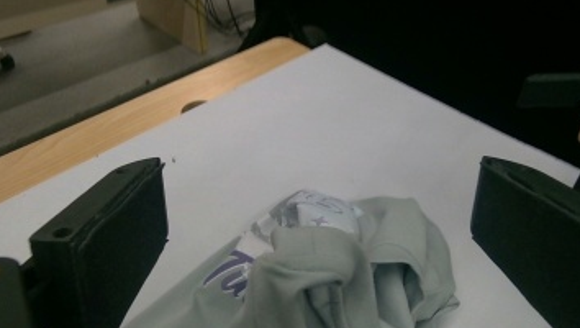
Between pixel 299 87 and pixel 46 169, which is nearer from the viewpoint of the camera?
pixel 46 169

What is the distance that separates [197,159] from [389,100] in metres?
0.280

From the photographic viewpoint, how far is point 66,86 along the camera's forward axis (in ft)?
4.841

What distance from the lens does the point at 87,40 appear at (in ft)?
5.701

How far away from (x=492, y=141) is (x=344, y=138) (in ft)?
0.626

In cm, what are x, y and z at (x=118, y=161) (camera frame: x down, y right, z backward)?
(-0.3, -19.2, -39.4)

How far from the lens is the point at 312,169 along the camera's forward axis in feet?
1.326

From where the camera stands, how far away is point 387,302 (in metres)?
0.263

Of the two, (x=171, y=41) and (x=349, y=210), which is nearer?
(x=349, y=210)

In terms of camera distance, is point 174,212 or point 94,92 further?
point 94,92

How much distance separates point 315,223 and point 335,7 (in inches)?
35.28

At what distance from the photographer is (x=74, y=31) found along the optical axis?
178.7cm

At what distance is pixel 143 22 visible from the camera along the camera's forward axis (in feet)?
6.268

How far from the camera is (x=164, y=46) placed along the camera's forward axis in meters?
1.748

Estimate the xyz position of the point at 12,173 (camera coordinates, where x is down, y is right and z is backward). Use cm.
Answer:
(1.0, -32.0, -39.9)

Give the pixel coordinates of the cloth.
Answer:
(344, 284)

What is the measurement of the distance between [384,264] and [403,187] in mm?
144

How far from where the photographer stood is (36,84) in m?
1.471
